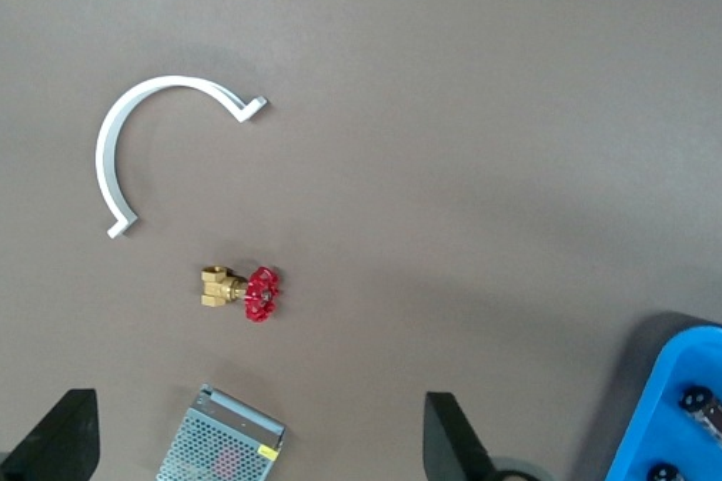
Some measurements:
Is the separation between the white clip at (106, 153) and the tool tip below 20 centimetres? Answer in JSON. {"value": false}
